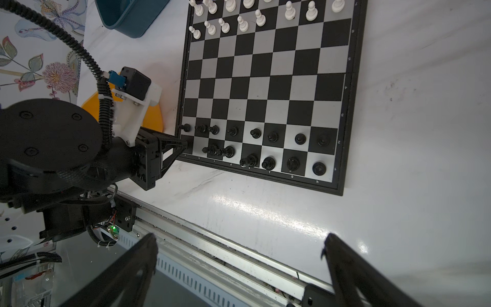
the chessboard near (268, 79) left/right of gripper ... Right
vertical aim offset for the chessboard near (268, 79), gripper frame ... 5 cm up
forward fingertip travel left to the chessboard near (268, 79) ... 24 cm
